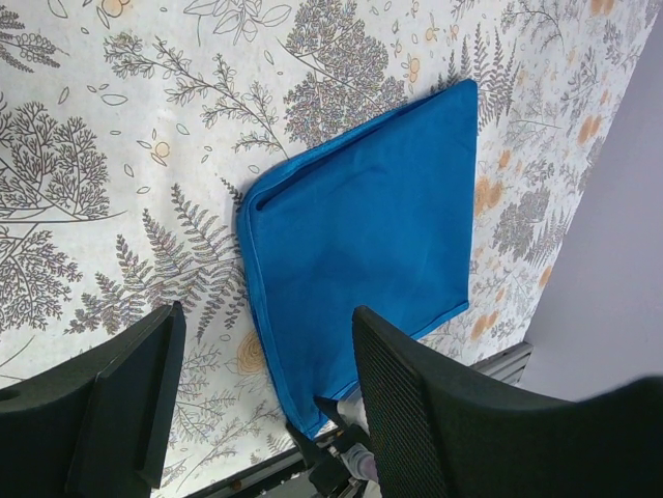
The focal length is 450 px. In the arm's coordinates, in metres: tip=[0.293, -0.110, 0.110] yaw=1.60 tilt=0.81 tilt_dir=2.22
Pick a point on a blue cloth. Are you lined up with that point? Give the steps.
Blue cloth: pixel (355, 215)
Going straight down, the gripper lands at: (133, 226)
Error right in the image ≈ 0.160 m
Error up in the image ≈ -0.029 m (measured in the arm's xy plane; from this camera angle, the point appears above the landing spot)
Image right, in the arm's axes = (cos(yaw), sin(yaw)) = (cos(1.60), sin(1.60)) = (-0.029, 1.000)
Image up, in the arm's axes = (-sin(yaw), cos(yaw)) = (-1.000, -0.029)
Move = error right × image right + error up × image up = 0.160 × (-0.029, 1.000) + (-0.029) × (-1.000, -0.029) = (0.024, 0.161) m
Target = tip + move = (0.293, -0.110) + (0.024, 0.161) = (0.317, 0.051) m
Length of the move = √(0.024² + 0.161²) = 0.163 m
Lined up (within 0.02 m)? 0.163 ≥ 0.02, so no
